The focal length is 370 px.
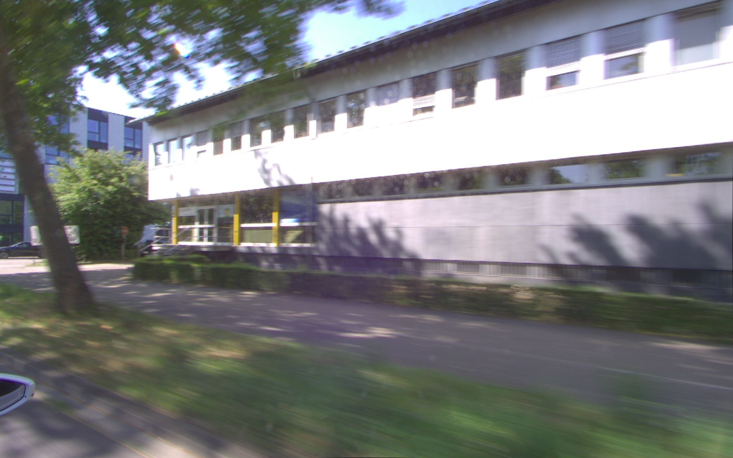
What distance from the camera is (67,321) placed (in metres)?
6.22

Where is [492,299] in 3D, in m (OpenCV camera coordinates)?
(2.55, 1.23, 7.64)

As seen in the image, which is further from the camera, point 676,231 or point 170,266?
point 170,266

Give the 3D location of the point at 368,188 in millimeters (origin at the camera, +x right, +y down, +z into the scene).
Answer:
(51, -1958, 16186)

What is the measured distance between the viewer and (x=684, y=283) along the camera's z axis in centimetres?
1008

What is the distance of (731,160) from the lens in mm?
9457

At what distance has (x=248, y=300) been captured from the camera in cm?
960

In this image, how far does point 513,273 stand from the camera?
1228 cm

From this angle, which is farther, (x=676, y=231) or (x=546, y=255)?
(x=546, y=255)

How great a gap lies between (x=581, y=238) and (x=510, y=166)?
300cm

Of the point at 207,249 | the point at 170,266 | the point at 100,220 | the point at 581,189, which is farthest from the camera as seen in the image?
the point at 100,220

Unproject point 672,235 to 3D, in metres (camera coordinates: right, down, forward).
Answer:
(8.18, 0.00, 10.02)

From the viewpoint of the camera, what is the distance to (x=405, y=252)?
1437 cm

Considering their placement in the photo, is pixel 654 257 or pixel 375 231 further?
pixel 375 231

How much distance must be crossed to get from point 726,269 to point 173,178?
24.8 metres

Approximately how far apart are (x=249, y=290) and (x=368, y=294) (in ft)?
13.6

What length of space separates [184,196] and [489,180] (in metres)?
17.7

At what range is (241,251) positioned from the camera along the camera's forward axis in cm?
1973

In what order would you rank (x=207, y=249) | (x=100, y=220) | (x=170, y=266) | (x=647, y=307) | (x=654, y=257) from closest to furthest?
(x=647, y=307) → (x=654, y=257) → (x=170, y=266) → (x=207, y=249) → (x=100, y=220)

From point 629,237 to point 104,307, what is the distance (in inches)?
500

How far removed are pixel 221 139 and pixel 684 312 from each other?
766cm

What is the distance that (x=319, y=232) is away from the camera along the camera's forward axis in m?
16.7

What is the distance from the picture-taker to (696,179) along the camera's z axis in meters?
9.75
